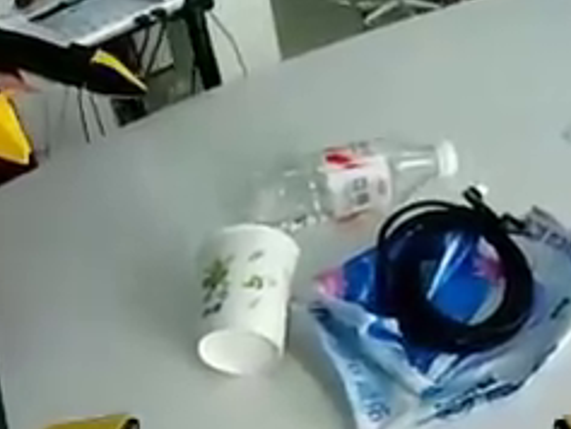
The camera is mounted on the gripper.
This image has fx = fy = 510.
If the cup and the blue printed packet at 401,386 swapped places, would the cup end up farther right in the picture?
yes
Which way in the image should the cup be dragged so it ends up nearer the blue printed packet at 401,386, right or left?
right
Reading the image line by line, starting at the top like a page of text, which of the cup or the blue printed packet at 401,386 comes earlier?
the cup
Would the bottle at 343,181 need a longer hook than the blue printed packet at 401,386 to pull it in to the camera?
yes
